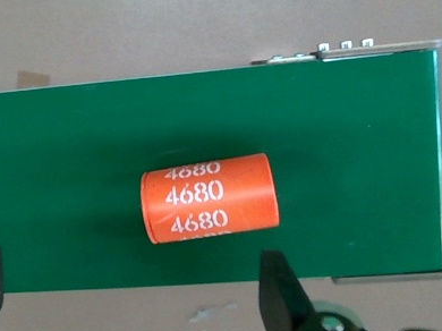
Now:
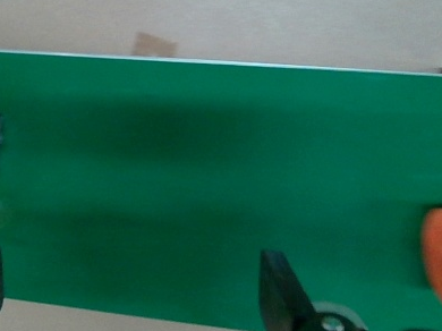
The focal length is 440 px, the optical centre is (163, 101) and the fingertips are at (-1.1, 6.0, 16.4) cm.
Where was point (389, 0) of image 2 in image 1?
[201, 17]
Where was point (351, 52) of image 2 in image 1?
[182, 60]
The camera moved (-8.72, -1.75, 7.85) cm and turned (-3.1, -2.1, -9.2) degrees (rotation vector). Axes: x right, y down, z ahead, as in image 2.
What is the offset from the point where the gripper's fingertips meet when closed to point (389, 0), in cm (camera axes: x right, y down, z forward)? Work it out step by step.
Match in image 1: (201, 17)
Lens distortion: small
Without the rotation = (201, 17) rotated by (3.1, 2.1, 9.2) degrees = (233, 0)
Disparity in x = 233 − 389 = -156 px
Pixels from centre = 233 − 163 = 70 px
Depth = (focal length × move right − pixels from centre × move ahead) / disparity = (440 × (-8.72) − 70 × 7.85) / (-156) = (-3836.8 − 549.5) / (-156) = -4386.3 / (-156) = 28.1 cm
Right of the camera = (x − centre x) × depth / focal length = (389 − 163) × 28.1 / 440 = 14.4 cm
Down from the camera = (y − centre y) × depth / focal length = (0 − 101) × 28.1 / 440 = -6.5 cm
From the fingertips = (right, down, depth) − fingertips = (14.4, -6.5, 28.1) − (-1.1, 6.0, 16.4) = (15.5, -12.5, 11.7) cm
Would closing now pinch that exact spot? no
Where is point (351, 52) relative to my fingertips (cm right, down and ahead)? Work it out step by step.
Match in image 1: (182, 60)
Lens distortion: small
Without the rotation = (182, 60) rotated by (3.1, 2.1, 9.2) degrees = (207, 41)
Disparity in x = 207 − 351 = -144 px
Pixels from centre = 207 − 163 = 44 px
Depth = (focal length × move right − pixels from centre × move ahead) / disparity = (440 × (-8.72) − 44 × 7.85) / (-144) = (-3836.8 − 345.4) / (-144) = -4182.2 / (-144) = 29.0 cm
Right of the camera = (x − centre x) × depth / focal length = (351 − 163) × 29.0 / 440 = 12.4 cm
Down from the camera = (y − centre y) × depth / focal length = (52 − 101) × 29.0 / 440 = -3.2 cm
From the fingertips = (right, down, depth) − fingertips = (12.4, -3.2, 29.0) − (-1.1, 6.0, 16.4) = (13.5, -9.2, 12.6) cm
Would closing now pinch that exact spot? no
